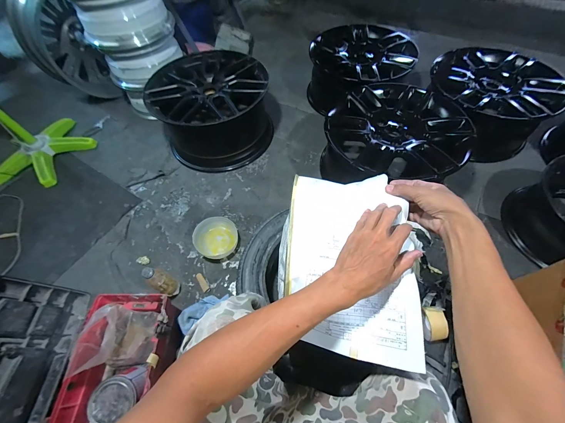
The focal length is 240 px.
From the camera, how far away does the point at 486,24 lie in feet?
5.09

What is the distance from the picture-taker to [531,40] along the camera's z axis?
154.3cm

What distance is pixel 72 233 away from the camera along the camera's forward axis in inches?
38.64

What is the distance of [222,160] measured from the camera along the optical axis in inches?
45.58

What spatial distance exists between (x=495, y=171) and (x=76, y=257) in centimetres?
174.4

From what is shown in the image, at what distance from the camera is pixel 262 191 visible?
1047mm

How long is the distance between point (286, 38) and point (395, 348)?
190.9 centimetres

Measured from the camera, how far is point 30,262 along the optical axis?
39.59 inches

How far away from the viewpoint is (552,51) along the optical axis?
153.1cm

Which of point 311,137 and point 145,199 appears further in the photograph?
point 311,137

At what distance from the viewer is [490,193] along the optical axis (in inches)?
39.05

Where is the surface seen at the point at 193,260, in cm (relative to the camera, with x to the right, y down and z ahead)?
(-32.8, 18.1, 89.7)

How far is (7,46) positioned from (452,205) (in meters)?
2.92

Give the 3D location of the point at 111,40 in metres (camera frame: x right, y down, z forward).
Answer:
(-0.735, -0.737, 1.047)

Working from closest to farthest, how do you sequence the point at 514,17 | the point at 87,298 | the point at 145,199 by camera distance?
the point at 87,298
the point at 145,199
the point at 514,17

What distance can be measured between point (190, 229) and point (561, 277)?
109.5cm

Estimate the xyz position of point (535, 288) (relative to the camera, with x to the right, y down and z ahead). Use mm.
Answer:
(680, 207, 654)

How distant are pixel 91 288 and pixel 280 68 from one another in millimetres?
1486

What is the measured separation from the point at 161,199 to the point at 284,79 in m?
1.08

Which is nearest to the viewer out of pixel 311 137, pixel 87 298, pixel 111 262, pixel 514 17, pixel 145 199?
pixel 87 298

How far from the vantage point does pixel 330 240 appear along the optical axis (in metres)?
0.42

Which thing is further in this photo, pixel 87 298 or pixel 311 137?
pixel 311 137

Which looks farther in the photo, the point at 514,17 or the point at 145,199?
the point at 514,17
